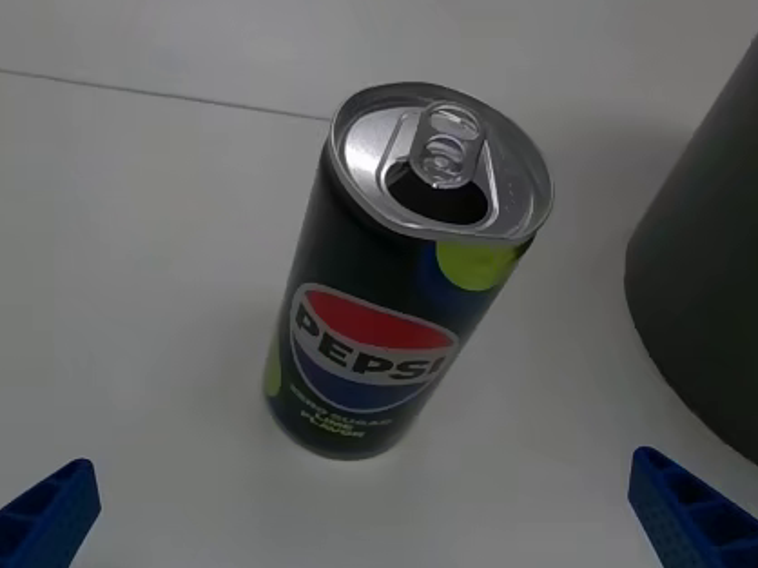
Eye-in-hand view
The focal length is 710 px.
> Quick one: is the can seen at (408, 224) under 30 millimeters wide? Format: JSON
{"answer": false}
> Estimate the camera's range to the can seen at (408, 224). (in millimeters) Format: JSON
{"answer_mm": 147}
